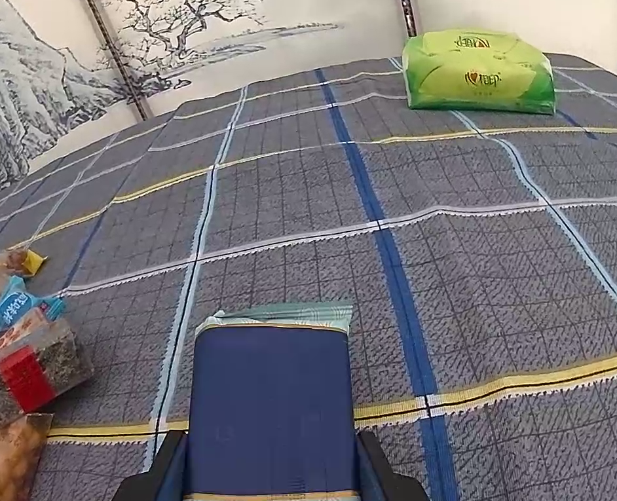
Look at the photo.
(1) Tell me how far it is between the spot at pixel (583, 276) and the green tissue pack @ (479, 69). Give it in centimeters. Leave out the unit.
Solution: 21.7
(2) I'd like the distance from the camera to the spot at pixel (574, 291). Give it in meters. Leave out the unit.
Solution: 0.151
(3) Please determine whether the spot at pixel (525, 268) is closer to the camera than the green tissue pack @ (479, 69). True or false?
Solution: True
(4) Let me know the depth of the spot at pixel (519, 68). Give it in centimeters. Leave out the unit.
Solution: 28.8
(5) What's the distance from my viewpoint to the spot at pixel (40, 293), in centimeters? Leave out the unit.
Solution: 24.5
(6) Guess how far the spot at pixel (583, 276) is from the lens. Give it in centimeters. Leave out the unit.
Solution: 15.6
